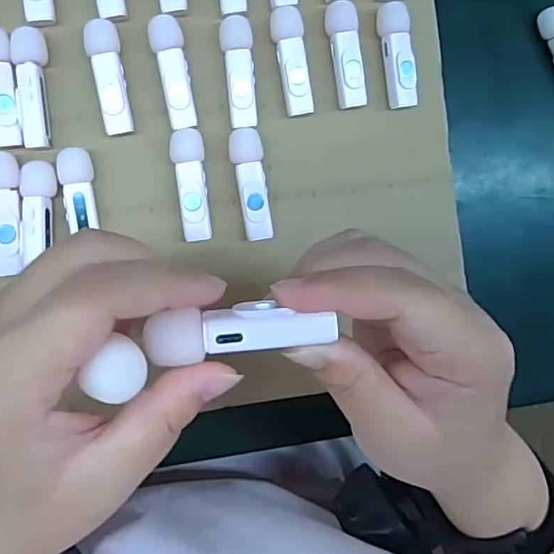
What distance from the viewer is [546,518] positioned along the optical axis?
0.271 meters

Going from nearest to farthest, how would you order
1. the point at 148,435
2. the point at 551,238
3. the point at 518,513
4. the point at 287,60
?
the point at 148,435
the point at 518,513
the point at 287,60
the point at 551,238

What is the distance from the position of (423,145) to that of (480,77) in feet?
0.272

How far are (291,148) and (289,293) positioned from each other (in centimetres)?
15.9

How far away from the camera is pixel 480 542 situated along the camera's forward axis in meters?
0.273

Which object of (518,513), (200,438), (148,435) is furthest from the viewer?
(200,438)

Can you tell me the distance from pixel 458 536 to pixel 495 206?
0.696 feet

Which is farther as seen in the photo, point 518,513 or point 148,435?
point 518,513

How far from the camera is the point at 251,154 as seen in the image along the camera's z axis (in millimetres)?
294

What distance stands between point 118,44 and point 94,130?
0.051 metres

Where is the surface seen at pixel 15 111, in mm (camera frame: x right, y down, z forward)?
(-141, -90, 254)

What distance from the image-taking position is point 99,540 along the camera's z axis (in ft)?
0.834

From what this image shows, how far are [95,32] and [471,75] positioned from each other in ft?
0.850

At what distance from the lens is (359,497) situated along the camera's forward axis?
29.1 centimetres

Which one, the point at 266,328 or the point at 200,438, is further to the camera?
the point at 200,438

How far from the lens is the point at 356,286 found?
0.591ft

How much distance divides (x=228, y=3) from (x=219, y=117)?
0.067 meters

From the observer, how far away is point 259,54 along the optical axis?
0.980 ft

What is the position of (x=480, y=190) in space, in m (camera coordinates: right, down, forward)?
(0.141, -0.064, 0.376)

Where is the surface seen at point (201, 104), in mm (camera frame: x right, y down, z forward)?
(-46, -106, 296)

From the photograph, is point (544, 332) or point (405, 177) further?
point (544, 332)

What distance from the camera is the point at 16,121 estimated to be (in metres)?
0.256

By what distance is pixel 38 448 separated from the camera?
148 mm
